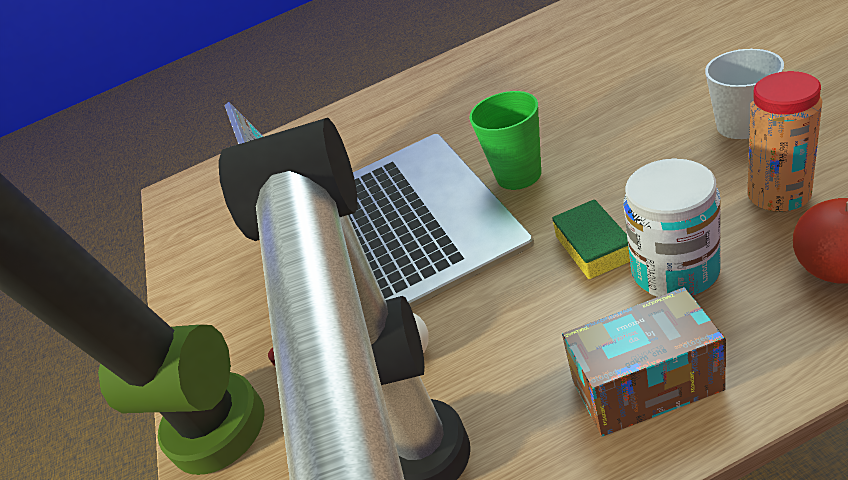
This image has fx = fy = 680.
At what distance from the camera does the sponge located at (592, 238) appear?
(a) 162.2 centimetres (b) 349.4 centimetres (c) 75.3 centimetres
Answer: (c)
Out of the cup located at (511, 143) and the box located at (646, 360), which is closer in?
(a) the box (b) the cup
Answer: (a)
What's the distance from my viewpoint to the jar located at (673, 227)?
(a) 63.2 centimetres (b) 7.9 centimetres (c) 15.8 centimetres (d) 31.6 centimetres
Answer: (a)
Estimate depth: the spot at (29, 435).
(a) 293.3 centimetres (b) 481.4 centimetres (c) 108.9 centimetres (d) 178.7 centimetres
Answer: (d)
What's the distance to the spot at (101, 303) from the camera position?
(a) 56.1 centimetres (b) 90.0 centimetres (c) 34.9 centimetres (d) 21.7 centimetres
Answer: (a)
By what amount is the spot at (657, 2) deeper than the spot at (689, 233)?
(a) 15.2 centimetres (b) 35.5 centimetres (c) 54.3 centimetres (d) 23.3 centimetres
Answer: (c)
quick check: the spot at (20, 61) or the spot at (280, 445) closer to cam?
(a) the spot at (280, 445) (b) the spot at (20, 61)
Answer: (a)
